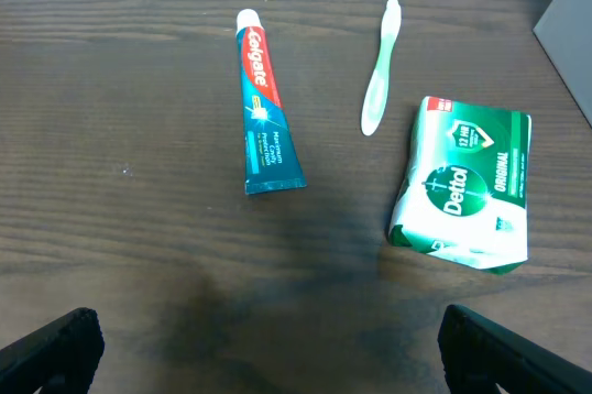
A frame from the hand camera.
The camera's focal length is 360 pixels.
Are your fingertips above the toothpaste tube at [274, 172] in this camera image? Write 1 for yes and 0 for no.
0
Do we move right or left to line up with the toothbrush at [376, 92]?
right
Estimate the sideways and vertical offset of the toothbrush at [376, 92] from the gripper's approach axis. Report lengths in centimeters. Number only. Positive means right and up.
7.4, 3.3
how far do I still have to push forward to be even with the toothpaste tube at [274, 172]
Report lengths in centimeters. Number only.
11.8
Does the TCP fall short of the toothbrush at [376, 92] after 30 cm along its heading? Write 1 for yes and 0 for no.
0
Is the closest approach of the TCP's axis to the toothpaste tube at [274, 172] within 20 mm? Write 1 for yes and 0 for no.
1
